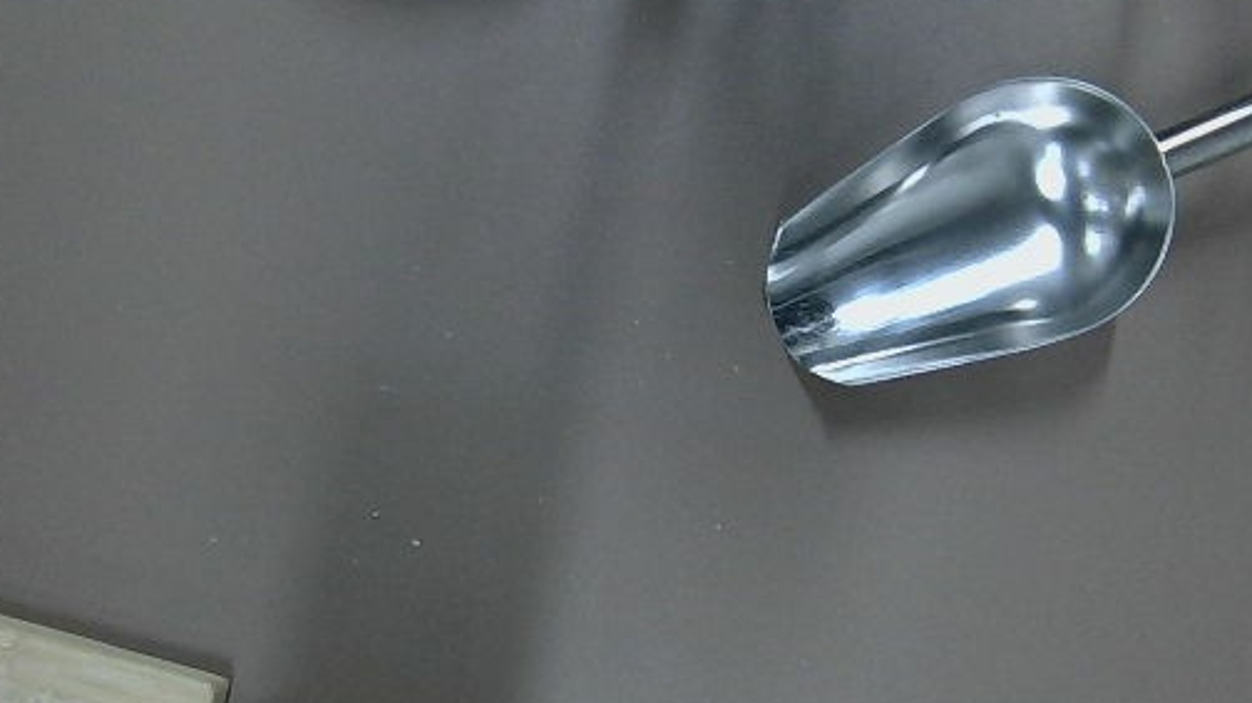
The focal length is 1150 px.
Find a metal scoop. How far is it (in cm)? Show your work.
Location: (977, 232)
Opposite edges: (1044, 77), (1140, 295)
Size in pixels = sqrt((1140 - 1044)**2 + (295 - 77)**2) = 238 px
True size ~ 8.8 cm
Depth = focal length * true size / size in pixels = 1150 * 8.8 / 238 = 42.5 cm
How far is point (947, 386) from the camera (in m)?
0.451
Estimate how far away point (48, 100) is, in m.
0.469
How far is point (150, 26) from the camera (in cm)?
47.1
